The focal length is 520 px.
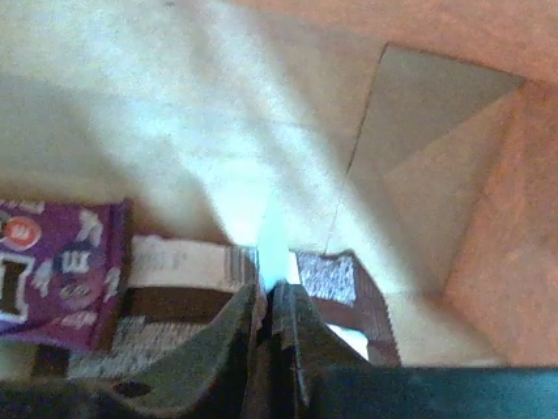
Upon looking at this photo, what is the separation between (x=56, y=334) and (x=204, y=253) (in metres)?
0.066

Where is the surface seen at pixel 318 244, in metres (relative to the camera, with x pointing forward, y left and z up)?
(0.259, -0.020, -0.018)

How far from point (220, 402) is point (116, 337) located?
0.132 metres

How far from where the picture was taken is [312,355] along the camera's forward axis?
0.292ft

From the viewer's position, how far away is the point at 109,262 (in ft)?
0.672

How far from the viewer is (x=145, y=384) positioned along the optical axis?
7.5 cm

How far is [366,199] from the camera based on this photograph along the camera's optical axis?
0.269 meters

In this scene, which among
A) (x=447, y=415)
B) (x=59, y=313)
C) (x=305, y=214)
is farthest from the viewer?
(x=305, y=214)

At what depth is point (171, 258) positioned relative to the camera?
0.218 meters

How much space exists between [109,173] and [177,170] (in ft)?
0.095

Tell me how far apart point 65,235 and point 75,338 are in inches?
1.63

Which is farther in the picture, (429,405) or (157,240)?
(157,240)

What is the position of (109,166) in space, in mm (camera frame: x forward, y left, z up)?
(225, 73, 18)

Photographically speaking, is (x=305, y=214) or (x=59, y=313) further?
(x=305, y=214)

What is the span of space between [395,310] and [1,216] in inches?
7.06

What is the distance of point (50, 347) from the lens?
188 mm

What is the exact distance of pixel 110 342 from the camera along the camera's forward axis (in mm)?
193

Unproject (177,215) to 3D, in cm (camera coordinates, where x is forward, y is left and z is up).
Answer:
(23.6, 4.6, -0.3)

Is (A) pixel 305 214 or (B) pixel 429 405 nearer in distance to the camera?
(B) pixel 429 405

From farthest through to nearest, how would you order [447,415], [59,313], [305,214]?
[305,214] → [59,313] → [447,415]

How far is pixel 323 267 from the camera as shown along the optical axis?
243 millimetres

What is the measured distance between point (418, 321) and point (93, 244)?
15.9cm

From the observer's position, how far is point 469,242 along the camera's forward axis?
278 mm
